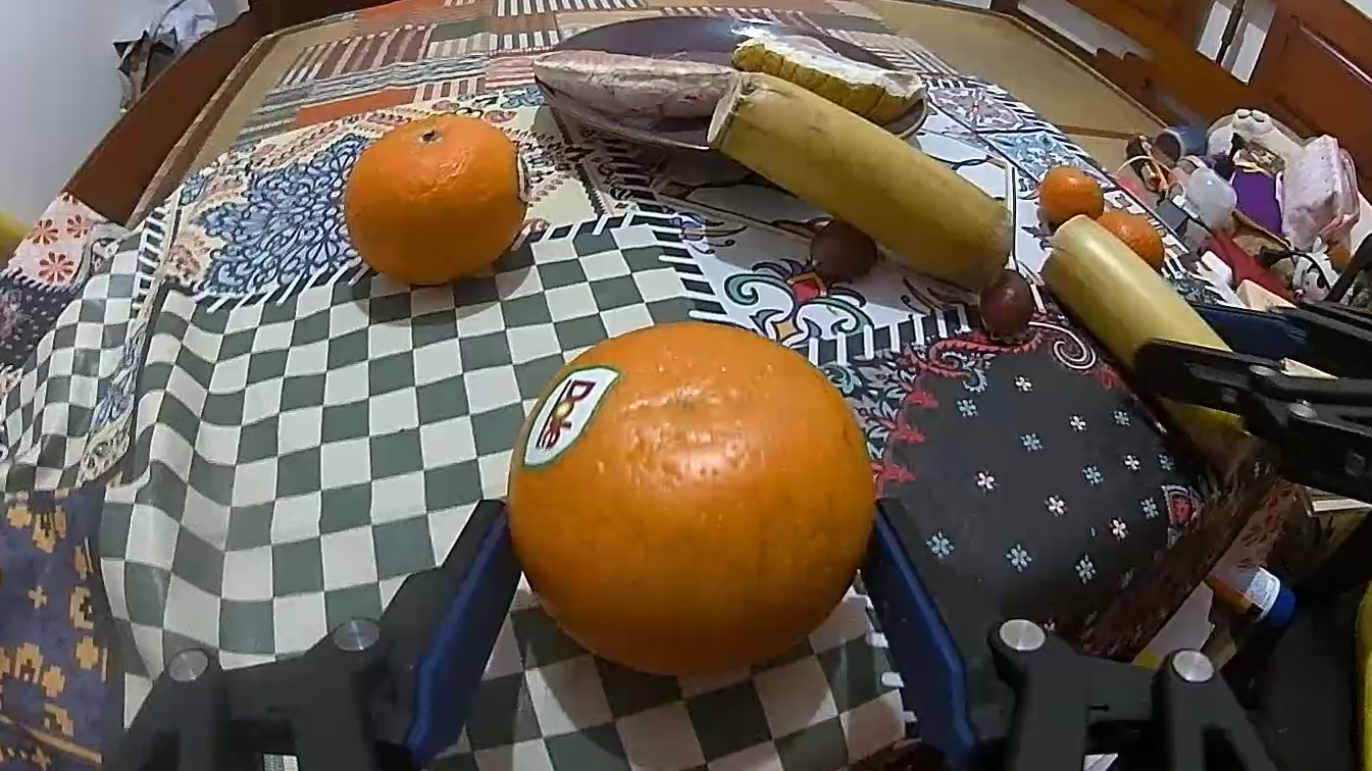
### Would a gripper moving from the smaller orange at (1070, 191) to the large orange at (691, 491) need to go rightward in the frame?
no

### Does the smaller orange at (1070, 191) fall short of being as far from the camera as the large orange at (691, 491)?
no

### If pixel rows were numbered from the bottom of the photo upward, which of the smaller orange at (1070, 191) or the large orange at (691, 491) would sit on a higher-numbered row?
the smaller orange

### Would a person facing the camera see the smaller orange at (1070, 191) to the left of the large orange at (691, 491)?
yes

